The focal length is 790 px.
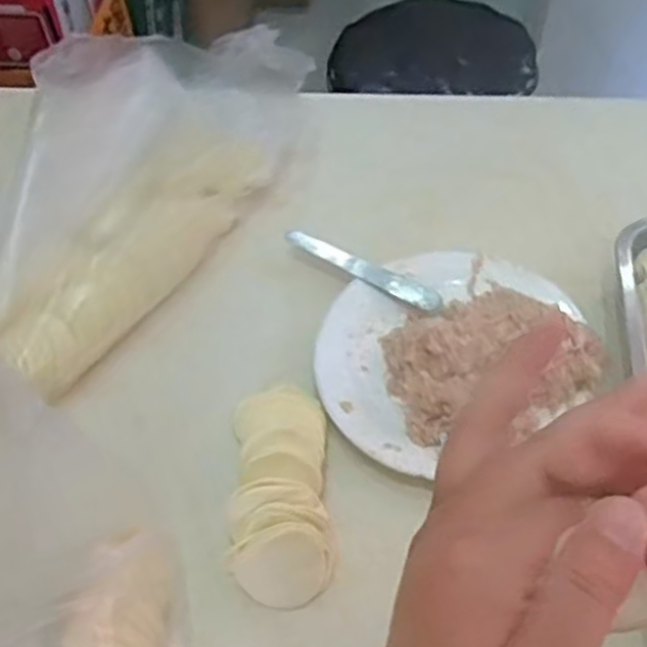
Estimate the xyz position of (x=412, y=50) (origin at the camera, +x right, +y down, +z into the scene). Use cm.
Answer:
(13.5, -40.6, 124.1)

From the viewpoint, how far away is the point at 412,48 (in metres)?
1.247

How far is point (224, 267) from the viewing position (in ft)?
2.371

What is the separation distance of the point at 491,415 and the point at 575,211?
1.807 ft

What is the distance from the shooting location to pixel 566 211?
76.4 cm

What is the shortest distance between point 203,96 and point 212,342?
0.869 feet

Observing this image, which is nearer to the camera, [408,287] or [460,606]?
[460,606]

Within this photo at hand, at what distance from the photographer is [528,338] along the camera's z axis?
26.3 cm

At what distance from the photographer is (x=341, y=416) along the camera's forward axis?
614 mm

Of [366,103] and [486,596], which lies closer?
[486,596]

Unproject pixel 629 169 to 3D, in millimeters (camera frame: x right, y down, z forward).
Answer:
(292, -145, 770)

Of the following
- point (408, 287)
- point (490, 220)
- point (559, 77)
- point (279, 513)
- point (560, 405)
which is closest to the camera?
point (279, 513)

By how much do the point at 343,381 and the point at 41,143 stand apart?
32.4 cm

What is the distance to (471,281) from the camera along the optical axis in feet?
2.273

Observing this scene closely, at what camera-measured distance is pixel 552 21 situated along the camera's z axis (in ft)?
5.831

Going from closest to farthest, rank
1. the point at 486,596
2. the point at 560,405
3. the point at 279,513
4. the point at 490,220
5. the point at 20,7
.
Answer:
the point at 486,596 < the point at 279,513 < the point at 560,405 < the point at 490,220 < the point at 20,7

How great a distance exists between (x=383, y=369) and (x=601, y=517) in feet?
1.450

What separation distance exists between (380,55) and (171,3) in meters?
0.630

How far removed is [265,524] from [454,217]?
389 millimetres

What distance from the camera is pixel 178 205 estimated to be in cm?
74.0

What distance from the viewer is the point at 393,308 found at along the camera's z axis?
68.8cm

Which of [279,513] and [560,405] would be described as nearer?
[279,513]

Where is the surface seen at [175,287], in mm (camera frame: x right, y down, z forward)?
(-132, -30, 718)
